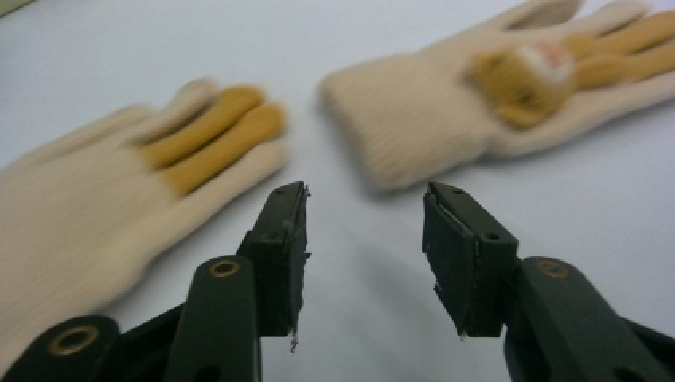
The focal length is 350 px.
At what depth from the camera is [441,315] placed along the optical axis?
4.94 inches

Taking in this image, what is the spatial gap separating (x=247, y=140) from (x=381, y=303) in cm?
9.0

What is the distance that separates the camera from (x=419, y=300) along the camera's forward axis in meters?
0.129

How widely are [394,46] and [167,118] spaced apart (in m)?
0.135

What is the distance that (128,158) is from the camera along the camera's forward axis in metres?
0.140

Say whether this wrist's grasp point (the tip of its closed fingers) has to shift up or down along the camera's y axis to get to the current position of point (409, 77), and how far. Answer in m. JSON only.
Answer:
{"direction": "up", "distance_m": 0.058}

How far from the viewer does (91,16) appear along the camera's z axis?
24.9 centimetres

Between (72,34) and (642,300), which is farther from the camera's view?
(72,34)

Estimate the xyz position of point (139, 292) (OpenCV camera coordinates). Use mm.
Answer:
(-79, 41, 138)

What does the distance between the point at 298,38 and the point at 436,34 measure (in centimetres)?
8.7

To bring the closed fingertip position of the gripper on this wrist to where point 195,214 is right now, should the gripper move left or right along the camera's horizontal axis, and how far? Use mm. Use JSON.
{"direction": "left", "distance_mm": 66}

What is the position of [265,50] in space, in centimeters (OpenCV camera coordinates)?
(-4.5, -8.8, 21.7)

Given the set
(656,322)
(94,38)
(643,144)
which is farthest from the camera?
(94,38)

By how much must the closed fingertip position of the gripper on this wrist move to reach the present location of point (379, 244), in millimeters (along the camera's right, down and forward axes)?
(8, 15, 28)

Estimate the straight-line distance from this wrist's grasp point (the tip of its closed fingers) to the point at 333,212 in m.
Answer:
0.038

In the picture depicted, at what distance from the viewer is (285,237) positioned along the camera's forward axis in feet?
0.241

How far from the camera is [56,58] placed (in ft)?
0.737

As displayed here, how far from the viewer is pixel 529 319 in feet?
0.201

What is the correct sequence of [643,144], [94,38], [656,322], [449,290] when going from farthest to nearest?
[94,38], [643,144], [656,322], [449,290]

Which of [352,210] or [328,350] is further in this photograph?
[352,210]

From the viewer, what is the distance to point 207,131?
0.512 ft

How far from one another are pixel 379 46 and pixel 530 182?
11.9 centimetres

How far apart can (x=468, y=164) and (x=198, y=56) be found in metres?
0.175

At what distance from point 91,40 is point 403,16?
0.694ft

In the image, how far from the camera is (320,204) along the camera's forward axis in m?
0.152

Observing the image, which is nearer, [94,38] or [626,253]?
[626,253]

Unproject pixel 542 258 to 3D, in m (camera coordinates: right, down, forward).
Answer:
(0.042, 0.014, 0.070)
